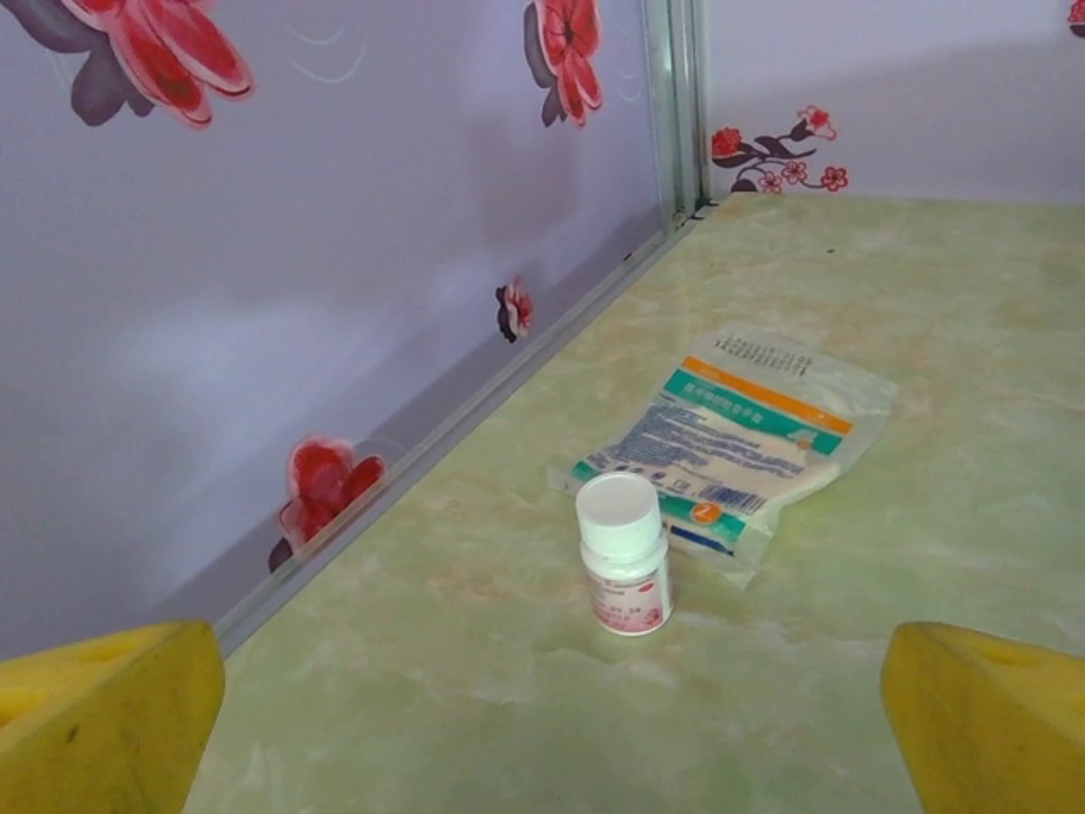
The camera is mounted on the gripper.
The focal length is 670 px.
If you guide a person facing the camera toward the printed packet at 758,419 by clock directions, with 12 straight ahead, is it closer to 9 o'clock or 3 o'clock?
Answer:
9 o'clock
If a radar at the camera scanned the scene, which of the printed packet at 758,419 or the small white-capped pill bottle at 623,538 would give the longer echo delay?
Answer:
the printed packet
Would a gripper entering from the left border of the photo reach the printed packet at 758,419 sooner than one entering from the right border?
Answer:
no
